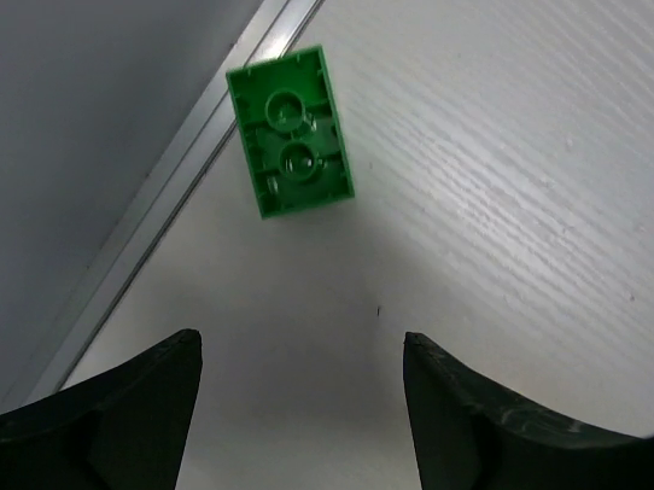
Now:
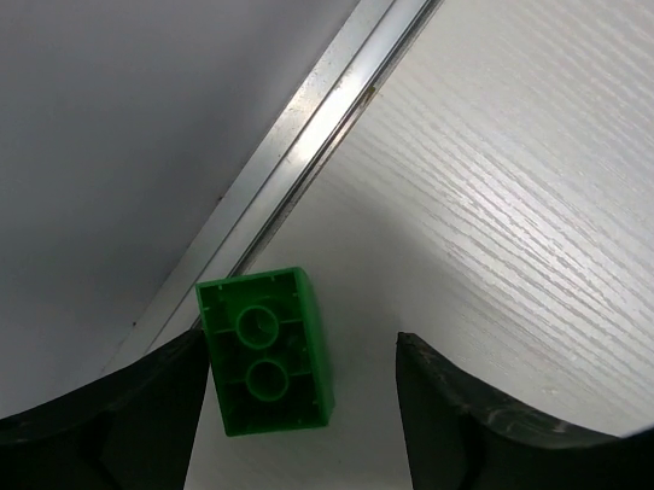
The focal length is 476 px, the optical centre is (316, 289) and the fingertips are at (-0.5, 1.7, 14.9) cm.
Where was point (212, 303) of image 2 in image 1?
[239, 95]
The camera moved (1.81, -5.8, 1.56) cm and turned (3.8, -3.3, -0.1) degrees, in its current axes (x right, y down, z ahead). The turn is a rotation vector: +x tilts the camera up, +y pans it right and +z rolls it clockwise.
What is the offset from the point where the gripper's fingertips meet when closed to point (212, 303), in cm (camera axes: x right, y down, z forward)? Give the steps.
In image 1: (239, 95)
Lens distortion: small
Corrected for the turn = (239, 95) rotated by (-3.8, 3.3, 0.1) degrees = (269, 132)
Shift in y = 132 - 303 = -171 px
Pixels from centre = 132 - 289 = -157 px
Depth = (focal length * move down - pixels from centre * move ahead) / shift = (476 * (-5.8) - (-157) * 1.56) / (-171) = (-2760.8 - (-244.92)) / (-171) = -2515.88 / (-171) = 14.7 cm
Right of the camera = (x - centre x) * depth / focal length = (212 - 316) * 14.7 / 476 = -3.2 cm
Down from the camera = (y - centre y) * depth / focal length = (303 - 289) * 14.7 / 476 = 0.4 cm
From the fingertips = (right, down, depth) - fingertips = (-3.2, 0.4, 14.7) - (-0.5, 1.7, 14.9) = (-2.7, -1.3, -0.2) cm
Between the fingers? maybe
